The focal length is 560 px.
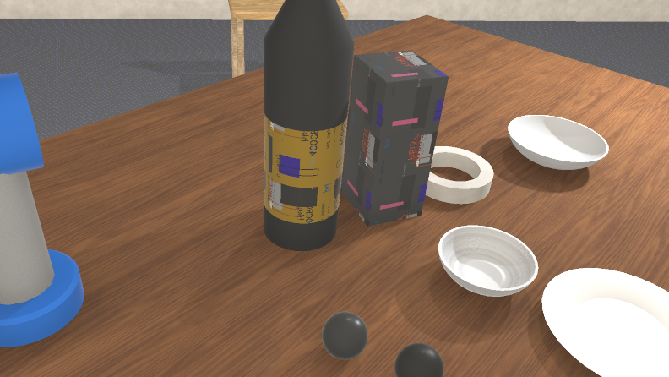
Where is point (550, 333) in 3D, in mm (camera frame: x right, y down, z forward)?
(217, 145, 564)

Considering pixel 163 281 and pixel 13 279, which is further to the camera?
pixel 163 281

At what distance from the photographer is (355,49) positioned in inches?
47.20

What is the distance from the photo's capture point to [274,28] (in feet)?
1.72

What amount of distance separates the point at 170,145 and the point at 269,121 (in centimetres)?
30.0

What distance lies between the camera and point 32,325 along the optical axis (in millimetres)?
493

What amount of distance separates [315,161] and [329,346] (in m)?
0.19

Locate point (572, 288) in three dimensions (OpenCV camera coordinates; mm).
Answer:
(256, 108, 606)

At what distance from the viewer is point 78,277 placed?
21.08 inches

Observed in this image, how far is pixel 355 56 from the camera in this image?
0.64m

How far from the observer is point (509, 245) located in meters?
0.64

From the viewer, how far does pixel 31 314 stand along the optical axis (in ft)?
1.61

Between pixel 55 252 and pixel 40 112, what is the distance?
6.332ft

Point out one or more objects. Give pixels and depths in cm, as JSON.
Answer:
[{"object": "box", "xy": [391, 134], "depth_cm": 62.2}, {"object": "ball", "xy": [345, 336], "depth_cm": 49.3}, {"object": "bowl", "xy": [487, 260], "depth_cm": 64.4}, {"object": "plate", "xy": [629, 331], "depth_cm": 56.9}]

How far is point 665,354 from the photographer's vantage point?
547 mm

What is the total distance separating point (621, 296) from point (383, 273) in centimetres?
25.7

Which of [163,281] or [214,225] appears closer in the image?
[163,281]

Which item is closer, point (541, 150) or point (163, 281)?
point (163, 281)
